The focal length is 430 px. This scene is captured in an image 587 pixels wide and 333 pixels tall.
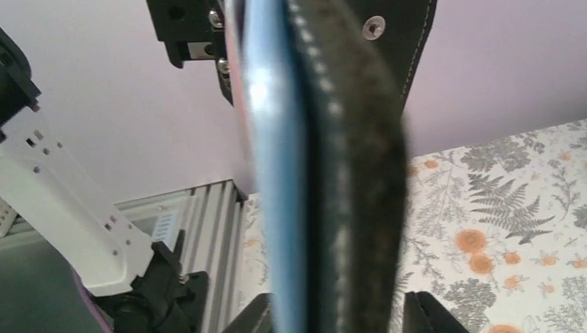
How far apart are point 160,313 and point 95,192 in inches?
5.99

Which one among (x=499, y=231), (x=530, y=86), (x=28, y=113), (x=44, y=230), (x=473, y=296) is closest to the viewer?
(x=28, y=113)

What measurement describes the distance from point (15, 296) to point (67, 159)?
17.38 inches

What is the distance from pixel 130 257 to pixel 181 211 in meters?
0.325

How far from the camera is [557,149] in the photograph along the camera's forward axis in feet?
2.100

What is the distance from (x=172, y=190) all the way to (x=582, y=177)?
2.280 ft

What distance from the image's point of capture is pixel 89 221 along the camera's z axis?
1.375ft

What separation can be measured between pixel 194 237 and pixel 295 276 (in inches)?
26.84

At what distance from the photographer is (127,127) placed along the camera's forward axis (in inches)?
29.34

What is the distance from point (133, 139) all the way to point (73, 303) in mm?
269

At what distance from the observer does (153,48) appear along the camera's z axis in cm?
66.0

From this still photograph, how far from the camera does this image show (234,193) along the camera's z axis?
0.808 metres

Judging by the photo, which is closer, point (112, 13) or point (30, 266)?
point (112, 13)

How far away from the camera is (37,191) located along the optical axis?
1.256 feet

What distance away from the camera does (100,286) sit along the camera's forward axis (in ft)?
1.494

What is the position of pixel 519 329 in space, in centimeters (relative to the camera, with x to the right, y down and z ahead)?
(25.0, 18.1, 44.9)

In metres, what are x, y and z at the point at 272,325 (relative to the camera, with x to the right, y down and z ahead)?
(-0.003, 0.027, 0.073)

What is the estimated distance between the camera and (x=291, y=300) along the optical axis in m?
0.064

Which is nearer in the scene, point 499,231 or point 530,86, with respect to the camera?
point 499,231

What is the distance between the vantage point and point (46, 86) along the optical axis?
70.1cm

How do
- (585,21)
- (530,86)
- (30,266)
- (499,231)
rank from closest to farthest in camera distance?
(499,231) < (585,21) < (530,86) < (30,266)

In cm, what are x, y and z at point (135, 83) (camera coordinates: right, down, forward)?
(-24.3, -12.9, 69.5)

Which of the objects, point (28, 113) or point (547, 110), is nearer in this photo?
point (28, 113)
